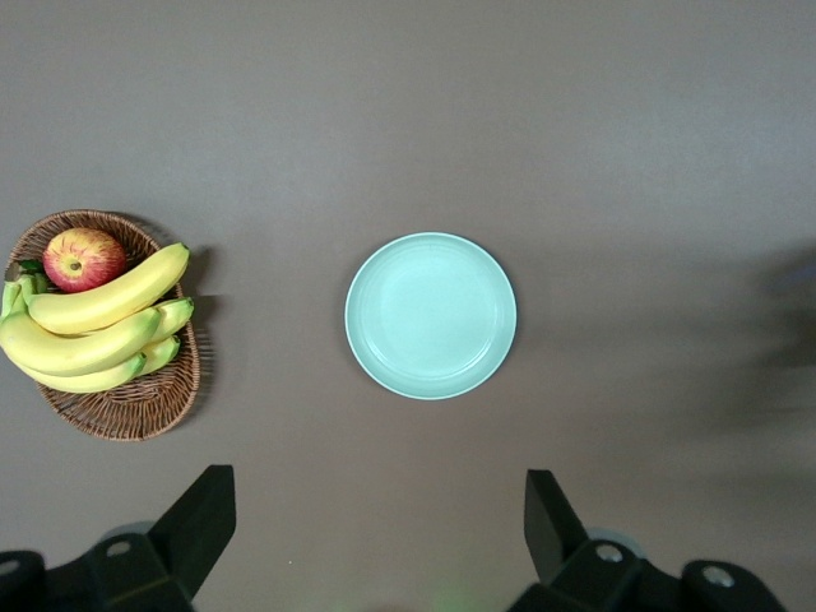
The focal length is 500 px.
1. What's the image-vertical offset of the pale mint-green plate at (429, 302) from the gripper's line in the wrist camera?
up: 3.5 centimeters
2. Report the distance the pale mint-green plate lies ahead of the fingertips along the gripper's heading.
about 43.3 centimeters
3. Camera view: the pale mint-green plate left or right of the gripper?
right
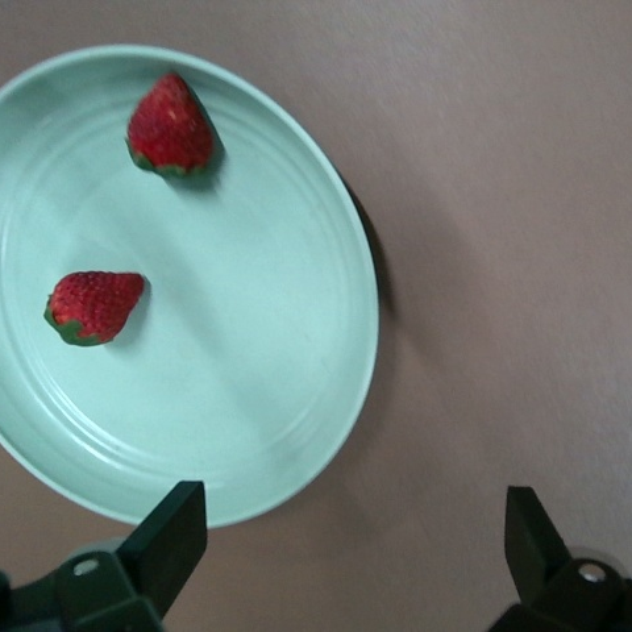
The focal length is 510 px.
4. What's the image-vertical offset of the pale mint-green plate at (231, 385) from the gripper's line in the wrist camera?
up: 2.7 centimeters
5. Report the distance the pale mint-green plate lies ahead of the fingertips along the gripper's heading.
about 7.1 centimeters
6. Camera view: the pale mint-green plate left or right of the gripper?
left
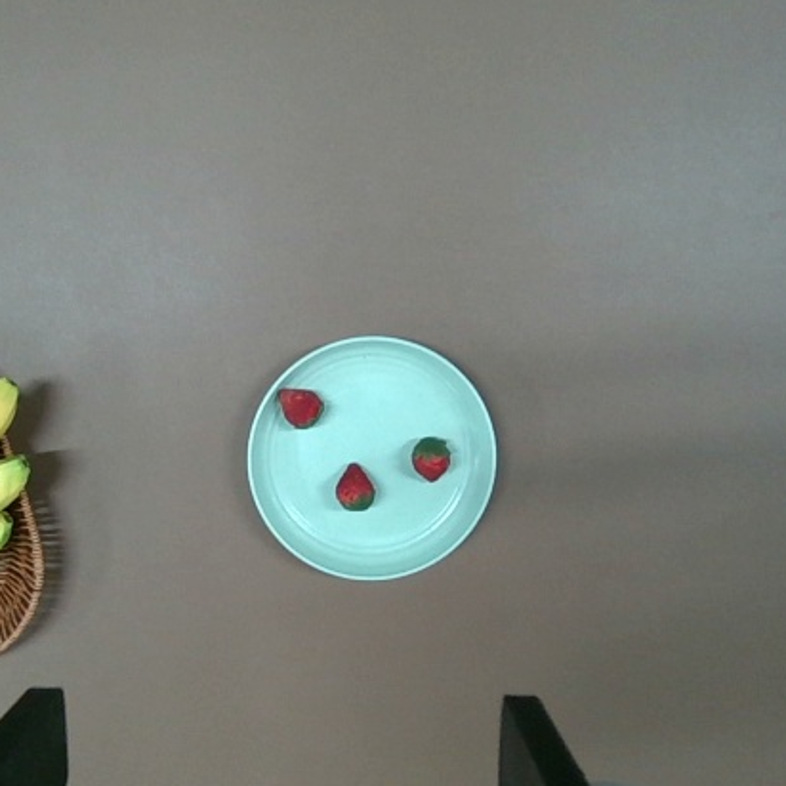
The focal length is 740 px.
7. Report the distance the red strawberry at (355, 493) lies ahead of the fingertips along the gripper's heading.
about 42.6 centimeters
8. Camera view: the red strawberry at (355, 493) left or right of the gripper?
right
